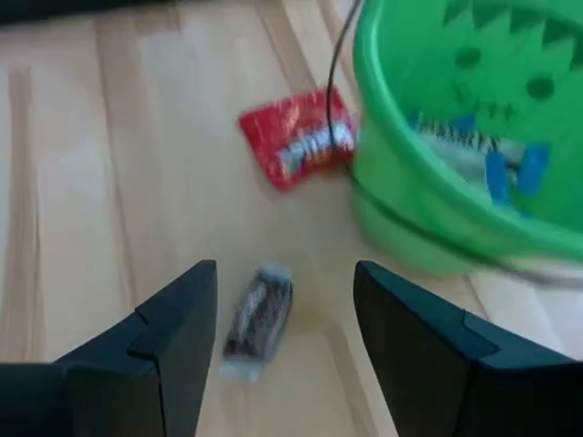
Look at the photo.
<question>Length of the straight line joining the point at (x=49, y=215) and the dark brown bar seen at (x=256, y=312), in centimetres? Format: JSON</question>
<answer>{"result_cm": 15.5}</answer>
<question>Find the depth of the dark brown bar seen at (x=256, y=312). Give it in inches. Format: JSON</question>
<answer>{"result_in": 9.0}</answer>
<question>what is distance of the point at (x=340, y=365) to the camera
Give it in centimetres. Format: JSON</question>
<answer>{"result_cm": 24.0}</answer>
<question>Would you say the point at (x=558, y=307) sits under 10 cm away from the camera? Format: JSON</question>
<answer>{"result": false}</answer>
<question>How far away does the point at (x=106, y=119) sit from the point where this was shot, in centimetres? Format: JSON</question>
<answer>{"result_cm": 28.7}</answer>
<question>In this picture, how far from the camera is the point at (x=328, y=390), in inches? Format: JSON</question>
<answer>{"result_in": 9.2}</answer>
